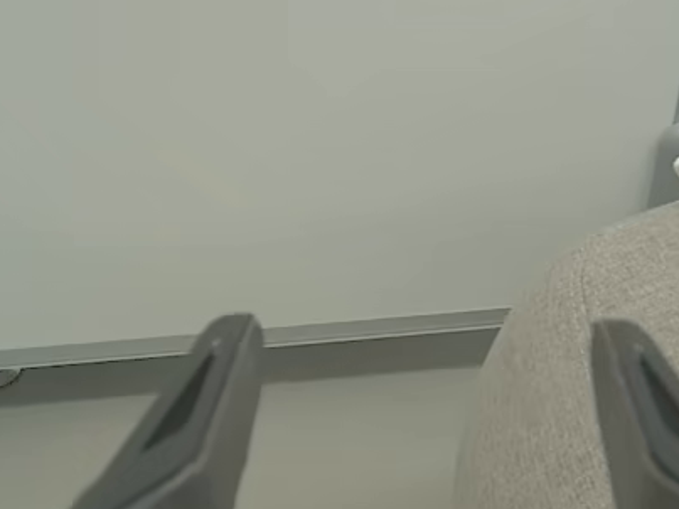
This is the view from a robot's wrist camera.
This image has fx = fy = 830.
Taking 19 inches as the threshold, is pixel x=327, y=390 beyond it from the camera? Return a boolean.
True
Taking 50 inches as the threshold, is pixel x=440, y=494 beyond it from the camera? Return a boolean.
False
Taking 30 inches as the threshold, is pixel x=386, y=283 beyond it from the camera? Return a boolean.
False
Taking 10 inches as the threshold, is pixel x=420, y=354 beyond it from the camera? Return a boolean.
True
